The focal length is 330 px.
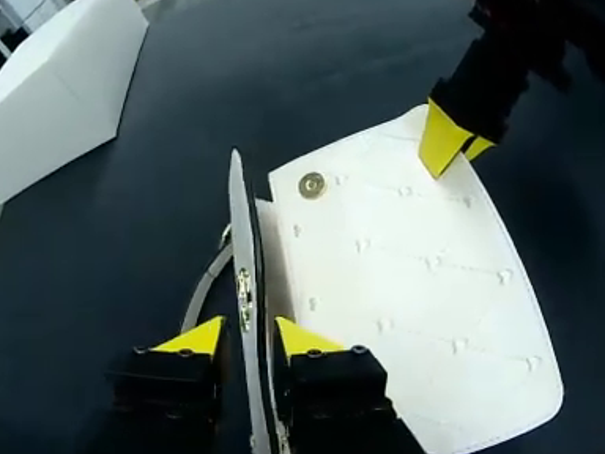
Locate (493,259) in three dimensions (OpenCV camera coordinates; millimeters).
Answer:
(102, 18, 156)

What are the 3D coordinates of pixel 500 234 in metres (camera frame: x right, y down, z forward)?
(0.109, 0.006, 0.159)

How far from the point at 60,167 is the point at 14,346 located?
0.899 feet

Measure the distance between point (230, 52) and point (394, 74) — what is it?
23.2 cm

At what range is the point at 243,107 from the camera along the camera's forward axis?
341 mm

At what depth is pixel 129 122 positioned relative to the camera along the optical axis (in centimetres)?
39.4

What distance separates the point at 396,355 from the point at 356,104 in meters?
0.23

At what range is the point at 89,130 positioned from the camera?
36.3cm

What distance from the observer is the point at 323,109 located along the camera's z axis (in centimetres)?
31.0

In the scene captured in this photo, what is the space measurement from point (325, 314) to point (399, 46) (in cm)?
30.9

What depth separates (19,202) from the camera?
1.303 ft

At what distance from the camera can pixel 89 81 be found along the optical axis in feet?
1.14

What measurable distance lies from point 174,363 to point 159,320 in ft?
0.61

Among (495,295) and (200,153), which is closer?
(495,295)

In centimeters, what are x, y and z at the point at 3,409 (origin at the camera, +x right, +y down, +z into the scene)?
(-33.5, 23.1, 22.8)

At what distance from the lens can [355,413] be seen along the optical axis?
75 millimetres

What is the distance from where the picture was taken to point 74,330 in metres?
0.26

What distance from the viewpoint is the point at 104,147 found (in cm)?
38.4

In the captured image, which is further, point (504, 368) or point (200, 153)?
point (200, 153)

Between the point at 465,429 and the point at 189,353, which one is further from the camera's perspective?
the point at 465,429

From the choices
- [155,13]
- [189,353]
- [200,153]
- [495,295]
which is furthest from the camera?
[155,13]

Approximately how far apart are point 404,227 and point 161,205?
0.23 metres

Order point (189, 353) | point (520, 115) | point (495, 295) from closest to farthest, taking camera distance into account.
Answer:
1. point (189, 353)
2. point (495, 295)
3. point (520, 115)
